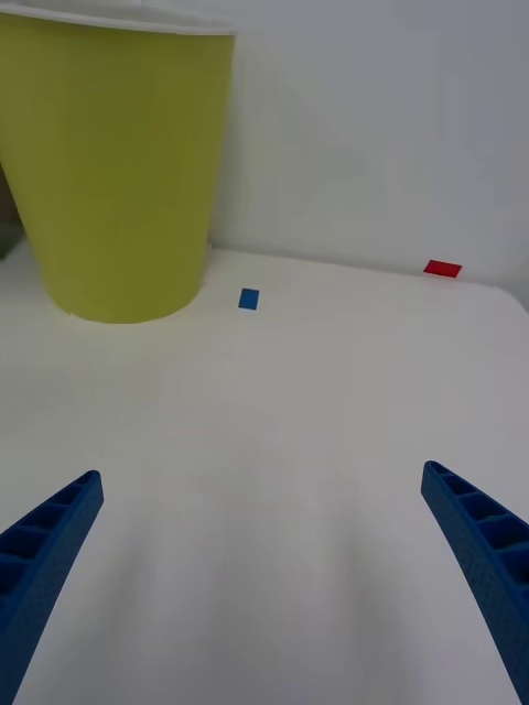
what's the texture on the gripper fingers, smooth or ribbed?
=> ribbed, with open slots
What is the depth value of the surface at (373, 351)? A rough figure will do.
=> The surface at (373, 351) sits about 42 cm away.
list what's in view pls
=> yellow-green container, small blue piece, small red piece, two blue gripper fingers, white surface
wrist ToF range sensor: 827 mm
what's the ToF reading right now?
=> 827 mm
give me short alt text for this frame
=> A wrist-camera view of a white surface with a yellow-green container, two small colored pieces and blue gripper fingers.
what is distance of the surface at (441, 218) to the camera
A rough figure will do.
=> About 51 cm.
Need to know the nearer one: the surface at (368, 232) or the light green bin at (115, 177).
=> That would be the light green bin at (115, 177).
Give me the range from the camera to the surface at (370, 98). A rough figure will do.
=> Close to 43 cm.
